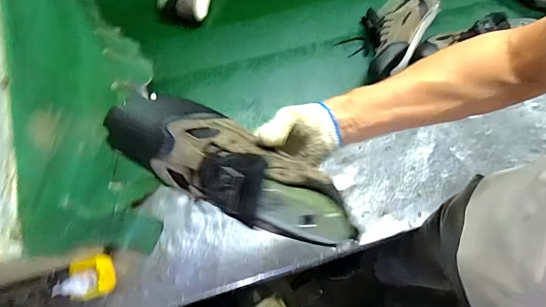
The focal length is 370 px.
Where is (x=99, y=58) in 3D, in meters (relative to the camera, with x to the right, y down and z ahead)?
(-0.348, -0.190, 0.739)

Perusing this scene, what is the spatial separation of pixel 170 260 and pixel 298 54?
55.6 centimetres

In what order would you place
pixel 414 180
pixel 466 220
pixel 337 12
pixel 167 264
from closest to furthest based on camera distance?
pixel 466 220 < pixel 167 264 < pixel 414 180 < pixel 337 12

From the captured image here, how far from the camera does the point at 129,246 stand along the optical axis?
70.1 centimetres

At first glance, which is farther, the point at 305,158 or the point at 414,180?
the point at 414,180

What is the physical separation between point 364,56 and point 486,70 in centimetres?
49.7

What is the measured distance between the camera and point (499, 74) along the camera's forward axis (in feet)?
1.375

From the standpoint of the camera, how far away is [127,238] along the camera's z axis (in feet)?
2.310

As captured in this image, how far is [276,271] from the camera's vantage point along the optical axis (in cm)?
72.4

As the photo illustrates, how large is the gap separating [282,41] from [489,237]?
0.622m

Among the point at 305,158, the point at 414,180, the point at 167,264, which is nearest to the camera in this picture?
the point at 305,158

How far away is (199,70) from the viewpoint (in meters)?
0.863

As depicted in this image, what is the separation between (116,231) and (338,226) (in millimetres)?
490

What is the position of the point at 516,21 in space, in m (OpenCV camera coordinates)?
(0.531, -0.286, 0.805)

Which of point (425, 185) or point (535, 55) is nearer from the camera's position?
point (535, 55)

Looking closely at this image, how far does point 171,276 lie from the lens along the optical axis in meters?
0.708

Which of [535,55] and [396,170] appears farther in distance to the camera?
[396,170]

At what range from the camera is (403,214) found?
767 millimetres

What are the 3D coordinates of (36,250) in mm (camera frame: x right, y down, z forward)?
(-328, 135, 513)

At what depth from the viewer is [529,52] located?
386mm

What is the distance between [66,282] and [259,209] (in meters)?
0.464

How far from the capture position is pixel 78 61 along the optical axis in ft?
2.245

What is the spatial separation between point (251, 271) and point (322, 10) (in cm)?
63.3
